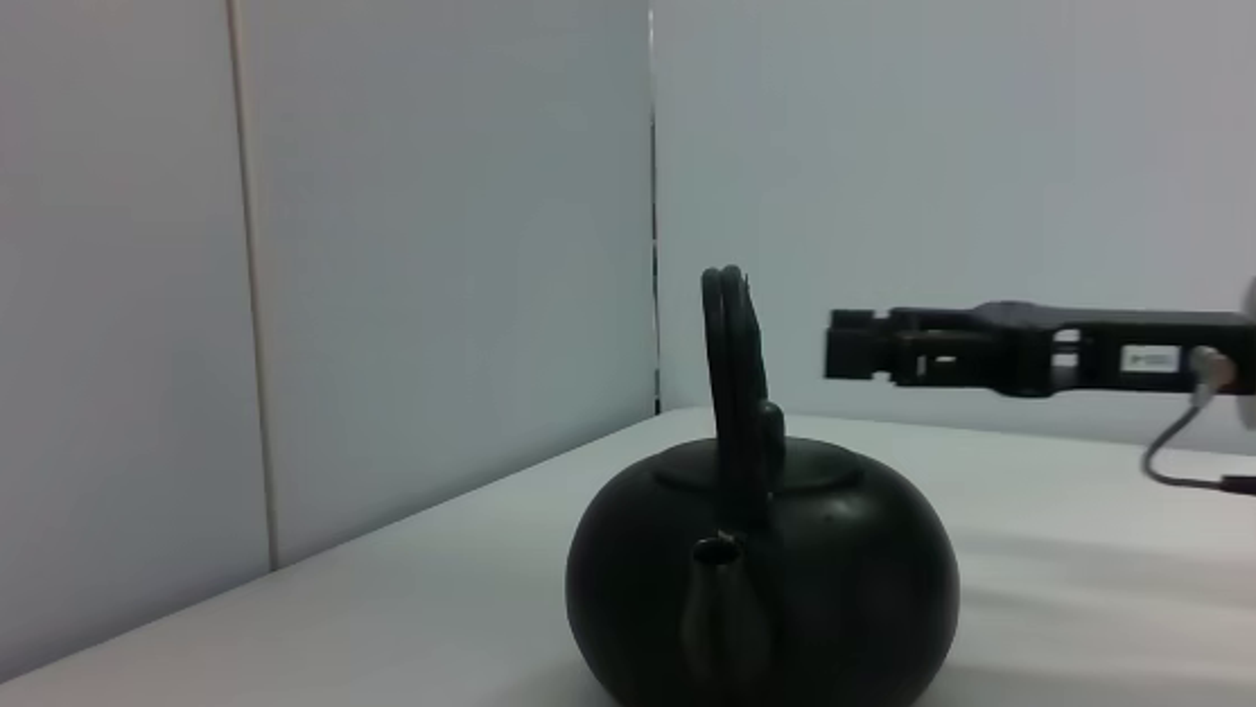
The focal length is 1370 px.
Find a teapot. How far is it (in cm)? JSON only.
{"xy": [764, 577], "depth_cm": 41.9}
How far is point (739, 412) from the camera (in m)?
0.432
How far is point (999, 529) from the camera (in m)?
0.680
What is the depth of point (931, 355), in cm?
49.8
